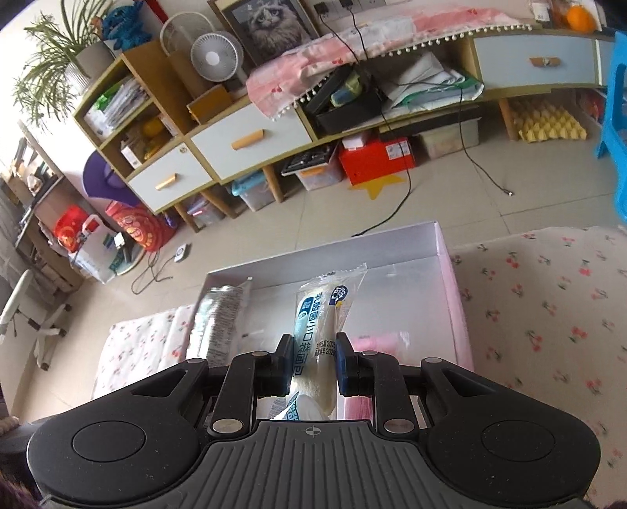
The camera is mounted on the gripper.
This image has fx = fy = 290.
The spot at (x=315, y=359) further away than the spot at (x=220, y=217)?
[A] No [B] Yes
A
The spot at (x=143, y=248) further away than the box at (x=447, y=269)?
[A] Yes [B] No
A
The spot at (x=341, y=106) further away than the spot at (x=515, y=385)?
[A] Yes [B] No
A
The spot at (x=214, y=216) further away than the spot at (x=282, y=237)?
[A] No [B] Yes
B
distance from the box at (x=447, y=269) to the spot at (x=315, y=359)?
[A] 14 centimeters [B] 29 centimeters
A
